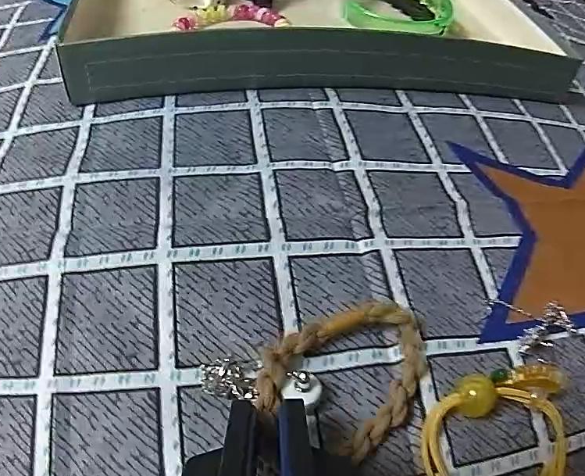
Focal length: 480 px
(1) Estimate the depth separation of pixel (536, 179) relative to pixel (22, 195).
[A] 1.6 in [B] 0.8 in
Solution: [A] 1.6 in
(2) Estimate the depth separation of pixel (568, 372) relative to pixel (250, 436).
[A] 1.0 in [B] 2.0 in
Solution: [B] 2.0 in
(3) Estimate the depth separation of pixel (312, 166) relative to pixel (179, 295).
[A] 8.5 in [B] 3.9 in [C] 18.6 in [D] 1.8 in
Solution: [D] 1.8 in
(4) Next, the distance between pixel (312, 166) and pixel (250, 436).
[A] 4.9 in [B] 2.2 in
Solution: [A] 4.9 in
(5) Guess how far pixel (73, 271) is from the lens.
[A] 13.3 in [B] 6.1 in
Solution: [B] 6.1 in
